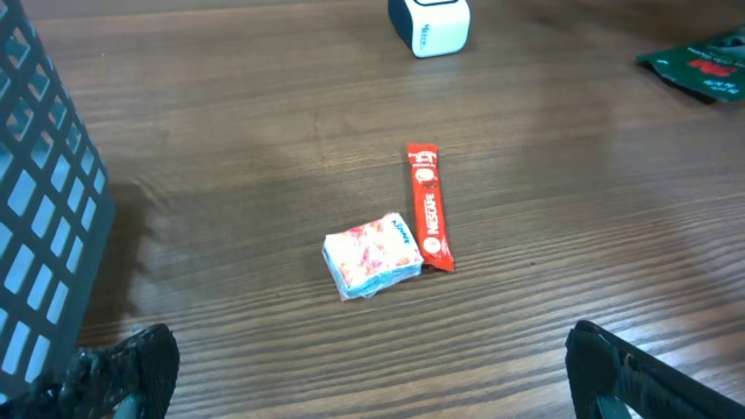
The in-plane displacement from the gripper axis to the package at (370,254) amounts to 0.1 inches to the left and 3.7 inches down.
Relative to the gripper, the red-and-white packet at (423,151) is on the right.
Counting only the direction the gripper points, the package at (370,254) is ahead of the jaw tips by 7.4 inches.
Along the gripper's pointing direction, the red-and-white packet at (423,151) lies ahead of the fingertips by 12.7 inches.
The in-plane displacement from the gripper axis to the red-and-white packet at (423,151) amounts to 2.1 inches to the right and 2.0 inches down.
